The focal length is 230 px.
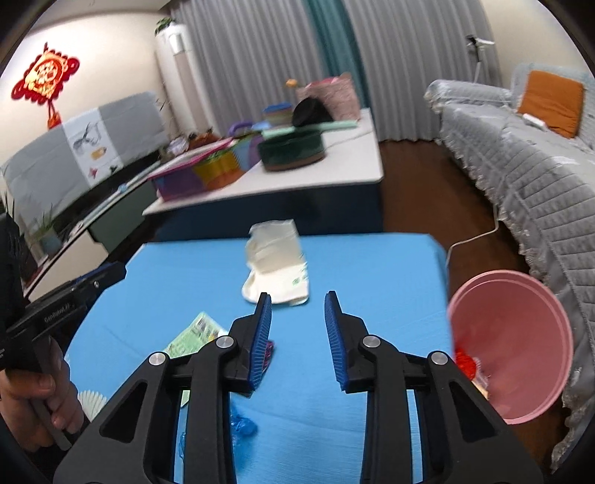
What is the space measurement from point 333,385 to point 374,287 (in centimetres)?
13.9

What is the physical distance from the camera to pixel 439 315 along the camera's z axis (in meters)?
0.223

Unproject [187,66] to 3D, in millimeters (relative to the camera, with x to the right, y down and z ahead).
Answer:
(-995, -1612, 1427)

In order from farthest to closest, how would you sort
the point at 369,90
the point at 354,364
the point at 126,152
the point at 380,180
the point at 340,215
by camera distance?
the point at 369,90
the point at 126,152
the point at 340,215
the point at 380,180
the point at 354,364

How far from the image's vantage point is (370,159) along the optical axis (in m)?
0.390

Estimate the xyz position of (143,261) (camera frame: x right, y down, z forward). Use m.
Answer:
(-0.409, 0.045, 0.509)

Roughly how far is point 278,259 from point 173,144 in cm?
180.7

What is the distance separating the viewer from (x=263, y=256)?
0.348 meters

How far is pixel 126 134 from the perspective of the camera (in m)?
1.158

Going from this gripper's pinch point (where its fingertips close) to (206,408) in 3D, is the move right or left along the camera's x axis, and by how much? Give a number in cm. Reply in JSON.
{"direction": "left", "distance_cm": 2.5}

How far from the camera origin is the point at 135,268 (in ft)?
1.591

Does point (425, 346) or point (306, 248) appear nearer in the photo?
point (425, 346)

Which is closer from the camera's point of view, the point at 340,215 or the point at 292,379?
the point at 292,379

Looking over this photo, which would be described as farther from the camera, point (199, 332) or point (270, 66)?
point (270, 66)

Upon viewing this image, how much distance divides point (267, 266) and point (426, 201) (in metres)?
0.959

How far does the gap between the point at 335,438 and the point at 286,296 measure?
0.630 ft

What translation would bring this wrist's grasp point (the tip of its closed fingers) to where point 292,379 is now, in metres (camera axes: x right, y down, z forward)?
(-0.006, 0.108, 0.085)

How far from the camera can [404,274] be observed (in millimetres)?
289

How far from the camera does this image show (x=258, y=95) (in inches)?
73.88

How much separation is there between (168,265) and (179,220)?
109 mm

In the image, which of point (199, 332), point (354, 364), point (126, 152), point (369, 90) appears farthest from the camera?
point (369, 90)

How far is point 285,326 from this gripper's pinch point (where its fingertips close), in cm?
15.9

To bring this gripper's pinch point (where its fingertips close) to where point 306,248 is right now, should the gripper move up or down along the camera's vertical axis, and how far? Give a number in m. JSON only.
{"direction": "up", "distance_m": 0.030}

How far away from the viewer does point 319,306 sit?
28.6 cm

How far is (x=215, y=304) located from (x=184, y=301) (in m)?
0.072

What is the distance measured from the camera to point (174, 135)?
67.24 inches

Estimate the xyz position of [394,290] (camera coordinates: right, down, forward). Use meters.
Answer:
(0.126, 0.060, 0.274)
